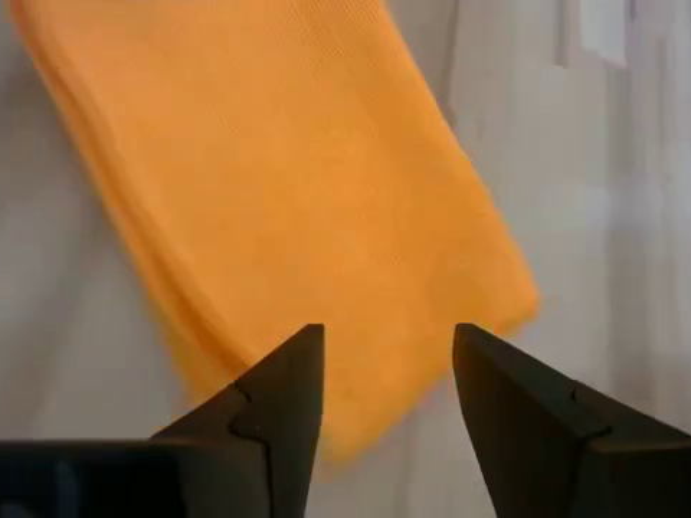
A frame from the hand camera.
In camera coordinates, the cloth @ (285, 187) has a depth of 175 mm.
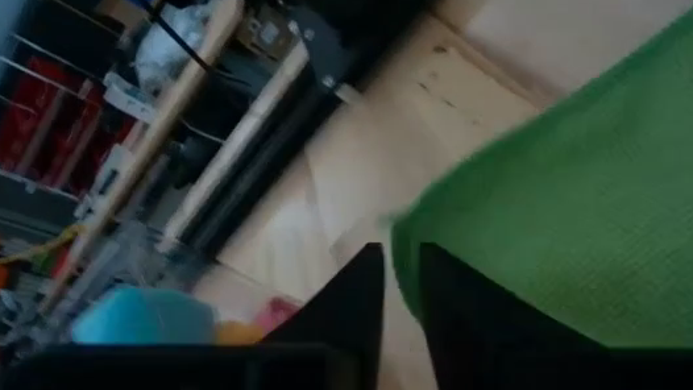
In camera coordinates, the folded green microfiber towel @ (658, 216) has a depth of 122 mm.
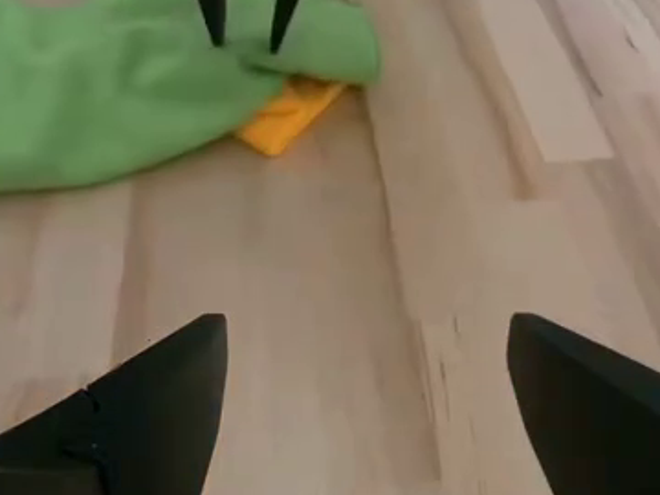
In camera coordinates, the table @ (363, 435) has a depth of 248 mm.
